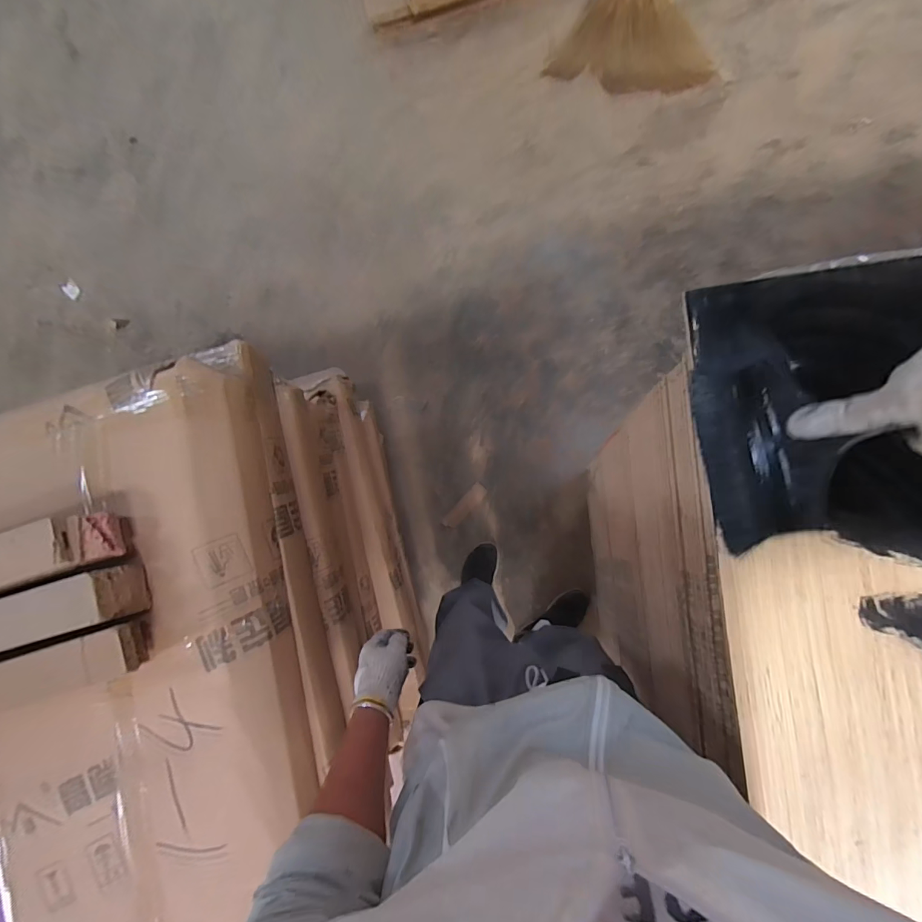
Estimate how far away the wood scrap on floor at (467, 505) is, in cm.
135.9
